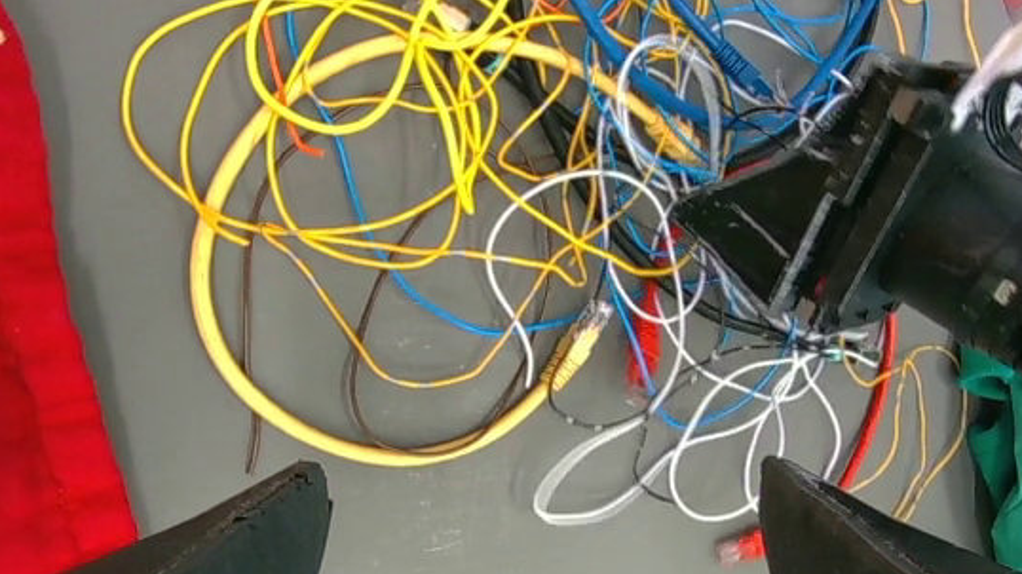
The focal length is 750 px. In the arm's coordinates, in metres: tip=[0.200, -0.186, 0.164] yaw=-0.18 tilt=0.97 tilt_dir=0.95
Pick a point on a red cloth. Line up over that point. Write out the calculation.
Red cloth: pixel (21, 495)
Where the gripper would land: (332, 422)
Error right in the image ≈ -0.096 m
Error up in the image ≈ -0.015 m
Image right, in the arm's axes = (cos(yaw), sin(yaw)) = (cos(-0.18), sin(-0.18)) = (0.984, -0.179)
Image up, in the arm's axes = (-sin(yaw), cos(yaw)) = (0.179, 0.984)
Move = error right × image right + error up × image up = -0.096 × (0.984, -0.179) + (-0.015) × (0.179, 0.984) = (-0.097, 0.002) m
Target = tip + move = (0.200, -0.186) + (-0.097, 0.002) = (0.103, -0.184) m
Length of the move = √((-0.097)² + 0.002²) = 0.097 m
Already lined up (within 0.02 m)? 0.097 ≥ 0.02, so no
